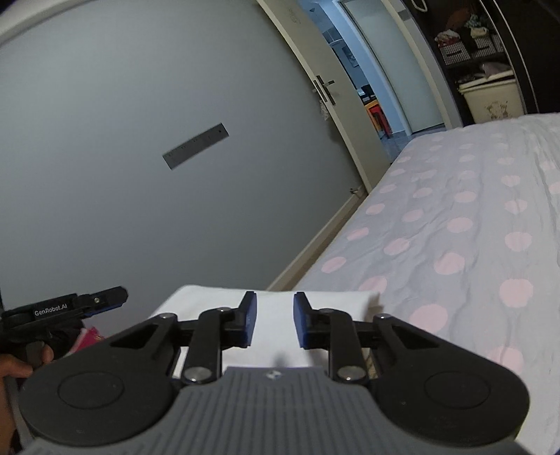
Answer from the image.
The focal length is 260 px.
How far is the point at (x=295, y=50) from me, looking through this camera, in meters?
1.626 meters, roughly.
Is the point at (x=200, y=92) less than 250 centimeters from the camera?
yes
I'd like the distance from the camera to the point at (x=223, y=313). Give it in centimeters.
The camera is 9.5 centimeters from the point at (x=223, y=313).
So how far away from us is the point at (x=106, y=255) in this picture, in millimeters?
I'd say 1124 millimeters.
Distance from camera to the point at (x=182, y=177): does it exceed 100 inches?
no
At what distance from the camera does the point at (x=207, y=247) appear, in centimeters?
The point at (x=207, y=247) sits about 144.8 centimeters away.
